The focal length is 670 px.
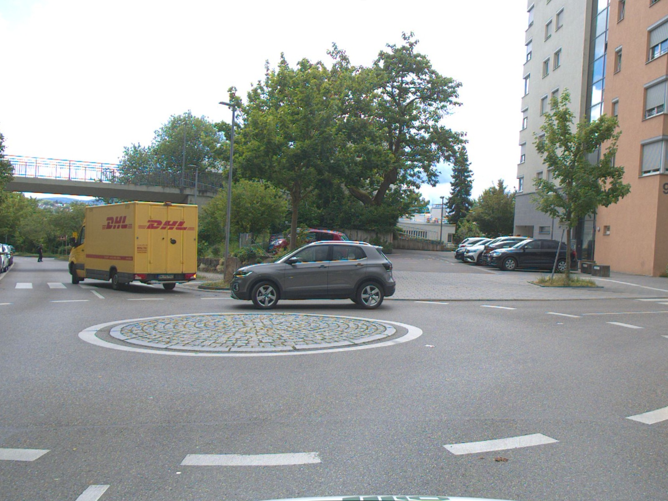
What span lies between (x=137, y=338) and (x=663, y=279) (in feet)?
77.0

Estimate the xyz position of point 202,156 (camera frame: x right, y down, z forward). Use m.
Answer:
(-10.95, -7.44, 56.69)

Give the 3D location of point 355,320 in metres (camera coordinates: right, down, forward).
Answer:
(0.43, 1.30, 13.14)

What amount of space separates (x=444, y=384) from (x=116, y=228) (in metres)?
16.7

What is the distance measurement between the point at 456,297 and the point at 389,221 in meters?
32.1

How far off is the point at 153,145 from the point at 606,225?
37943 millimetres

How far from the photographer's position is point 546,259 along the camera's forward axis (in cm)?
3286

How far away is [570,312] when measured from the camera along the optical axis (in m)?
15.5

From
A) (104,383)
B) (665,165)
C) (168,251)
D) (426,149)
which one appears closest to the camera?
(104,383)

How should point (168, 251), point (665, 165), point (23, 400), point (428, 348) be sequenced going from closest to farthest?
1. point (23, 400)
2. point (428, 348)
3. point (168, 251)
4. point (665, 165)

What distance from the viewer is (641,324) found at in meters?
13.4

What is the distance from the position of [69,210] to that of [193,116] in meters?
28.4

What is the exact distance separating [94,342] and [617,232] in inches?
1274

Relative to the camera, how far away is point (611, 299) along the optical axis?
18.6m

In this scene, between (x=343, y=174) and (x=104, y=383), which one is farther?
(x=343, y=174)

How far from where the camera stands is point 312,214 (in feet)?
167

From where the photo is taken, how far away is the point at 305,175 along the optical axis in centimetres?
2773

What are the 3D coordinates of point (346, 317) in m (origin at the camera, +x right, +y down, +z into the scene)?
(0.27, 1.33, 14.10)

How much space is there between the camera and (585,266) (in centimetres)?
3355

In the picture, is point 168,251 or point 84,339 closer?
point 84,339

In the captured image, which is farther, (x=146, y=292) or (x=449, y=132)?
(x=449, y=132)

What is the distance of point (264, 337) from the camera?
1063cm

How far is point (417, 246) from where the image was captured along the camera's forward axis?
56.9m
